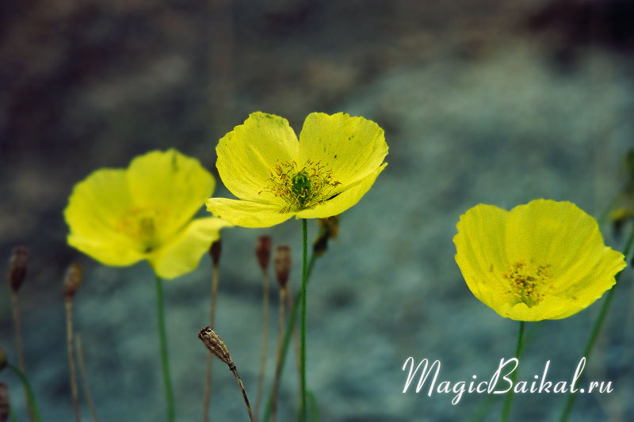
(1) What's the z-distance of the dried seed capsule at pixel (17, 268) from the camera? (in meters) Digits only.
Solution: 0.239
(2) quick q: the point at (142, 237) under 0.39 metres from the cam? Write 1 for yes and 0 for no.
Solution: 1
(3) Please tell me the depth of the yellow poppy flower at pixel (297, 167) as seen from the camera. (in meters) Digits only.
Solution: 0.231
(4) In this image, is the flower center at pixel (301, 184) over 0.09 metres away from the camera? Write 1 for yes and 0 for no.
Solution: 1
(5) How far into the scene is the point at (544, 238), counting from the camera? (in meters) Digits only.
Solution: 0.218
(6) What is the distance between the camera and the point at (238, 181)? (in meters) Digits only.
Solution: 0.222
